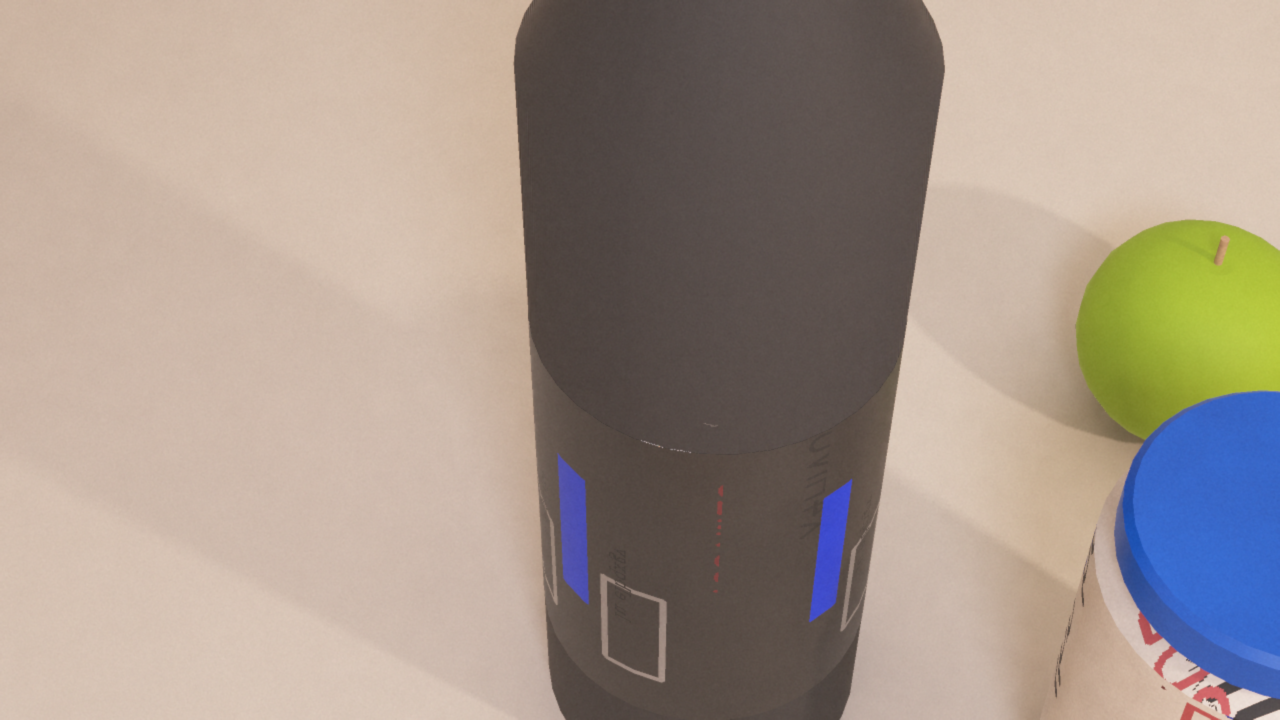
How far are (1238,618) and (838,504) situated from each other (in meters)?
0.094

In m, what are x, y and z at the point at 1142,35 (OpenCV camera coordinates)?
(0.186, -0.120, 0.783)

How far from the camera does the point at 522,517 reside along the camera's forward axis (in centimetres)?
64.3

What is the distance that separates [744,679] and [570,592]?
0.162 ft

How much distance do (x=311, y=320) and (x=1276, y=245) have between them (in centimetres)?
32.5

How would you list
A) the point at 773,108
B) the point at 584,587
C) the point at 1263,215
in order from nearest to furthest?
the point at 773,108 → the point at 584,587 → the point at 1263,215

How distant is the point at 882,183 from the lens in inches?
16.34

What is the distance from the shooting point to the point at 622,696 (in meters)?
0.555

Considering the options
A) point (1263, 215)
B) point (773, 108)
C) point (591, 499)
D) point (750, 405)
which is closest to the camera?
point (773, 108)

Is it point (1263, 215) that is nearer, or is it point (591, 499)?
point (591, 499)

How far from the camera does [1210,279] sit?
617mm

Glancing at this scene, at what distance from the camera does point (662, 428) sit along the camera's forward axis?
0.460 metres

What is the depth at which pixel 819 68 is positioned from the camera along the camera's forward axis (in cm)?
39.7

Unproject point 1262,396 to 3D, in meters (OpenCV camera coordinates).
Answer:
(0.146, 0.009, 0.498)

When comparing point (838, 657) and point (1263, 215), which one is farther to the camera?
point (1263, 215)

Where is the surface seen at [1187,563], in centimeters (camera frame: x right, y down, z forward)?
(12.1, 4.5, 46.7)

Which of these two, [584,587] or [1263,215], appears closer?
[584,587]

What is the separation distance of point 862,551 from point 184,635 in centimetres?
20.9

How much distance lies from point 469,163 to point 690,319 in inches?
12.69

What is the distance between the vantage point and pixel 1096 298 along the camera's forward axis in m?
0.637

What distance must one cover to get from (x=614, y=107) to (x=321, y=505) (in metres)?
0.275

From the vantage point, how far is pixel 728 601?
509mm

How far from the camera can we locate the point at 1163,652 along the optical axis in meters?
0.472
